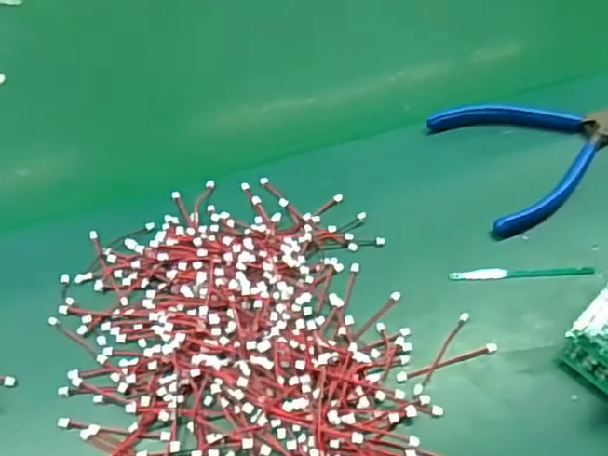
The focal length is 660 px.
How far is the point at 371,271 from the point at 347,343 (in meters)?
0.05

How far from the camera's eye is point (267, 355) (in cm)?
35.2

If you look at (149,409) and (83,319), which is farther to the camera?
(83,319)

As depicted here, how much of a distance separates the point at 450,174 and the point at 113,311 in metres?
0.23

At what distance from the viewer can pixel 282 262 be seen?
1.271 feet

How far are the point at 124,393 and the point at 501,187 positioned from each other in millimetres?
262

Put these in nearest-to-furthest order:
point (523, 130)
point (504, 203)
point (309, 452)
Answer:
point (309, 452)
point (504, 203)
point (523, 130)

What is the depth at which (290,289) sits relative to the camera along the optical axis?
37.8 centimetres

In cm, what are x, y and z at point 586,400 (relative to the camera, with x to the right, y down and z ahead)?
(14.9, 9.1, 34.2)

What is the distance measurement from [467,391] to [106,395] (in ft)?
0.62

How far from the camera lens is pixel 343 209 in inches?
16.46

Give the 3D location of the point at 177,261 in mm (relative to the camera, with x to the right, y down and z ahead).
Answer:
(-74, 20, 386)

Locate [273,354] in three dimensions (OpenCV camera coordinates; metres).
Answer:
(-0.016, 0.067, 0.352)

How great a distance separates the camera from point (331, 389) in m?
0.34

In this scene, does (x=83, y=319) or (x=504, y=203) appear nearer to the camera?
(x=83, y=319)

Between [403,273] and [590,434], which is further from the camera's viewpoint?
[403,273]

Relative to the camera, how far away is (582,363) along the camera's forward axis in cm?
34.9

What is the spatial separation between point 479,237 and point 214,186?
0.570ft

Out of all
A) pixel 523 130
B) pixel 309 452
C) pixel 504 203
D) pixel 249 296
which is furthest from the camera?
pixel 523 130

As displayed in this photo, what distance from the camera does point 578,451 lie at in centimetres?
32.6

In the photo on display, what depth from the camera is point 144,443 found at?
33.4 centimetres

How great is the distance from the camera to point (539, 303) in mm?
378

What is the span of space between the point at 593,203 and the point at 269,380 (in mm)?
243
